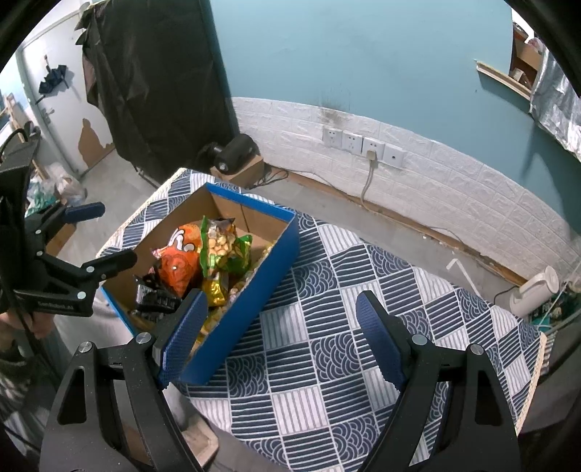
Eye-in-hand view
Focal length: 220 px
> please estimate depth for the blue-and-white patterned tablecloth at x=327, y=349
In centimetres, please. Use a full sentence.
From where the picture was taken, the blue-and-white patterned tablecloth at x=327, y=349 is about 31.0 cm away.
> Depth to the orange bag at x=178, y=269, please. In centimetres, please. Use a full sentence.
By my estimate, the orange bag at x=178, y=269 is 28.3 cm from the camera.
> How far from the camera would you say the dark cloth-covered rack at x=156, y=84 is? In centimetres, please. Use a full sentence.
The camera is separated from the dark cloth-covered rack at x=156, y=84 by 62.5 cm.
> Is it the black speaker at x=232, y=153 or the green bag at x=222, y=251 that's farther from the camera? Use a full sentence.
Between the black speaker at x=232, y=153 and the green bag at x=222, y=251, the one lying at greater depth is the black speaker.
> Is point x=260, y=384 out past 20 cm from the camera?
yep
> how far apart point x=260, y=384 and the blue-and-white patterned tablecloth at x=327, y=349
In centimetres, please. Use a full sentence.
The segment joining point x=260, y=384 and the blue-and-white patterned tablecloth at x=327, y=349 has a length of 11.7 cm.
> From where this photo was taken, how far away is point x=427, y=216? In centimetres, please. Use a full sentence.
The z-distance from the camera to point x=427, y=216 is 78.2 cm.
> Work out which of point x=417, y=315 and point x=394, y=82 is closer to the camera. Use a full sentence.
Comparing point x=417, y=315 with point x=394, y=82, the nearer to the camera is point x=417, y=315.
